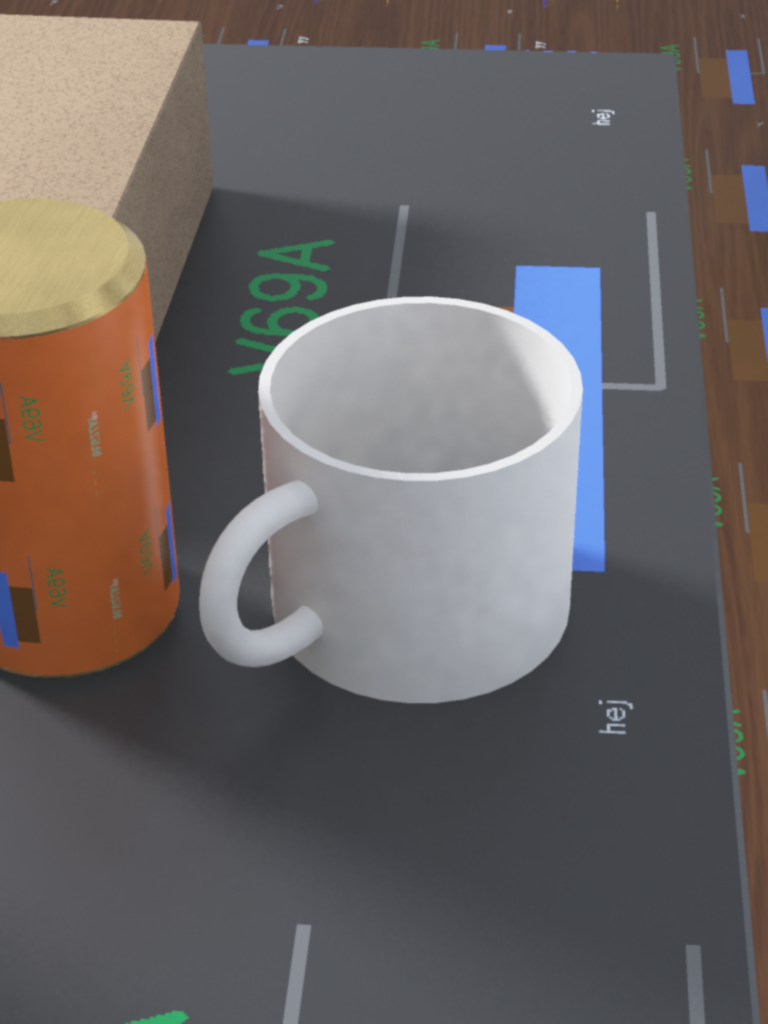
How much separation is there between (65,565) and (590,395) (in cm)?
21.4

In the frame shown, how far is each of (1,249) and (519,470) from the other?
0.146 m

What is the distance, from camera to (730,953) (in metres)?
0.481

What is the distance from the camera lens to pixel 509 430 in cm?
58.6

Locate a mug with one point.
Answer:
(406, 543)

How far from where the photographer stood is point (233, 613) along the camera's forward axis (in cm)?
51.5

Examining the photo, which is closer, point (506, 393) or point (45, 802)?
point (45, 802)

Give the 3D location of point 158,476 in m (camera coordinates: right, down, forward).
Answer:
(-0.062, -0.010, 0.543)

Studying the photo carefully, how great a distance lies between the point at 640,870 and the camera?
502 millimetres

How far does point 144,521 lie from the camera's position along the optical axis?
0.541m

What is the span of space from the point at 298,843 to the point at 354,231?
1.026ft

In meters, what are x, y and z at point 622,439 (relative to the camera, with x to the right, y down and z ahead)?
(0.078, -0.024, 0.648)

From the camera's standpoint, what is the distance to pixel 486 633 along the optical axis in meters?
0.540

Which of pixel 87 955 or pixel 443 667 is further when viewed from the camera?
pixel 443 667

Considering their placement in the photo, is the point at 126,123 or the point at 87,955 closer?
the point at 87,955

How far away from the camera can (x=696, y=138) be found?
2648 mm

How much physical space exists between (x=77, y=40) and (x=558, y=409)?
277mm

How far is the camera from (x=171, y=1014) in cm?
46.9
